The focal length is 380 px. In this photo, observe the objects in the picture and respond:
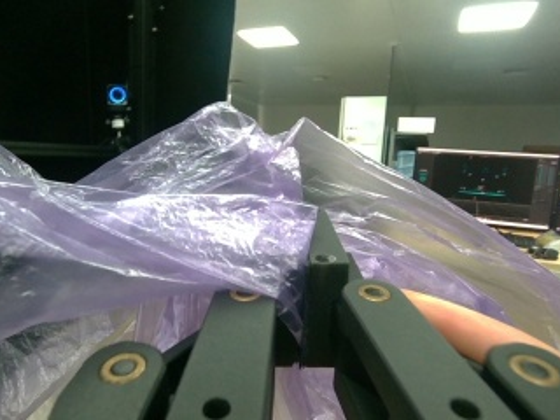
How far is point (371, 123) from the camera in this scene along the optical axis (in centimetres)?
490.2

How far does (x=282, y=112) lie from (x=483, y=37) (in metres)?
2.303

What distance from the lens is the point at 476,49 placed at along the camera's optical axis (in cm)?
391.5

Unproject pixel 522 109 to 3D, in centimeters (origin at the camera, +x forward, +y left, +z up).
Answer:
(395.6, -242.8, 101.1)

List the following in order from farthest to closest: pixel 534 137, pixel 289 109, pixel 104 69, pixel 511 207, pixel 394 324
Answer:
pixel 289 109 > pixel 534 137 > pixel 511 207 > pixel 104 69 > pixel 394 324

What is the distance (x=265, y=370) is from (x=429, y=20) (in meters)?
4.199

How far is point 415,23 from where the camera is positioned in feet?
12.141

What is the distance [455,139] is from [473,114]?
0.309m

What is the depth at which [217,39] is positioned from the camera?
1.344 m

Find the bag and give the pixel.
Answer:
(149,217)

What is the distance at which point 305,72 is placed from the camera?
4707mm

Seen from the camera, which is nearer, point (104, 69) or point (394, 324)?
point (394, 324)

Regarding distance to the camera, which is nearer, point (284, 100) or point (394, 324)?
point (394, 324)

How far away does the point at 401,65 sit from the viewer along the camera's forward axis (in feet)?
14.262

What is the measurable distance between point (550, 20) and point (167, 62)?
3.684 metres

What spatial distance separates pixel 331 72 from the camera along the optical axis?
4.611 meters

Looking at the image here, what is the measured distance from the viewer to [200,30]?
1362mm

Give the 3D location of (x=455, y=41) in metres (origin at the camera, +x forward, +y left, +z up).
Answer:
(3.944, -1.773, 1.709)
